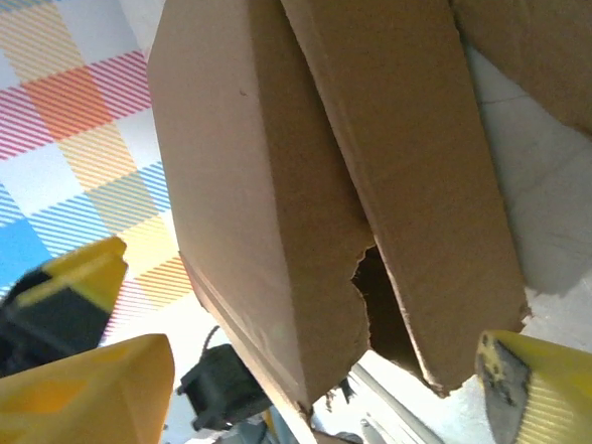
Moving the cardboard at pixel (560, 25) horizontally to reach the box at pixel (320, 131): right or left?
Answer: left
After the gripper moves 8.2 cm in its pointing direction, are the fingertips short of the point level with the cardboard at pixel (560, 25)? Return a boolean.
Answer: False
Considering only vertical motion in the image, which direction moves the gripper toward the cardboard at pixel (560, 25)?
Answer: up
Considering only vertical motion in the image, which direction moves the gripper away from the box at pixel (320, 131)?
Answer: down
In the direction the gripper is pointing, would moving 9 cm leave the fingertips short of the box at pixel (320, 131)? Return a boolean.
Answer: False
